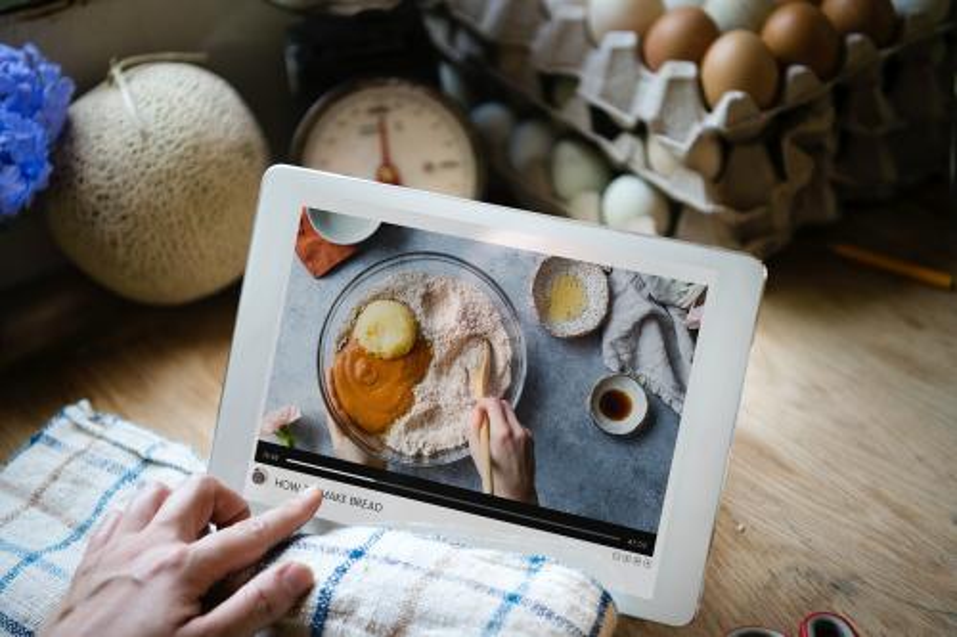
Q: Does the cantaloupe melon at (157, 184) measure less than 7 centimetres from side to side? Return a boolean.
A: False
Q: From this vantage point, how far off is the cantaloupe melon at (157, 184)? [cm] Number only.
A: 87.4
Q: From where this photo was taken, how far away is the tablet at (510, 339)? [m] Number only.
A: 0.746
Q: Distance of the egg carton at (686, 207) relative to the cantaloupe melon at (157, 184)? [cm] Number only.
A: 34.0
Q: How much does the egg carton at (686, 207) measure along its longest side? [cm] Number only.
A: 25.9
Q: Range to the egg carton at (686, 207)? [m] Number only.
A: 0.933
